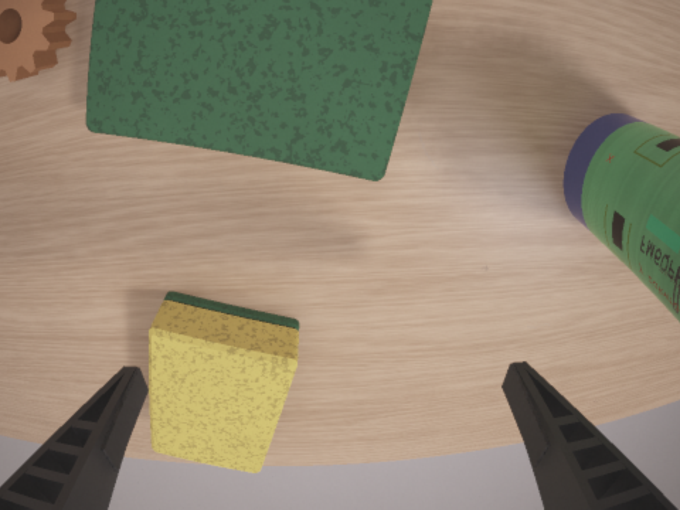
Depth to the sponge at (x=258, y=77), please. In cm, please. The depth is 10.3 cm.
Compute the depth of point (x=492, y=449) in camera coordinates. In cm, please. Close to 176.5 cm.
Let me know the depth of point (x=88, y=339). In cm, please. Its depth is about 18.6 cm.
Give me the depth of the gear at (x=31, y=40). In cm, please. It's 10.0 cm away.
Need to know if point (x=448, y=203) is further from the camera than point (x=424, y=506). True or false? False
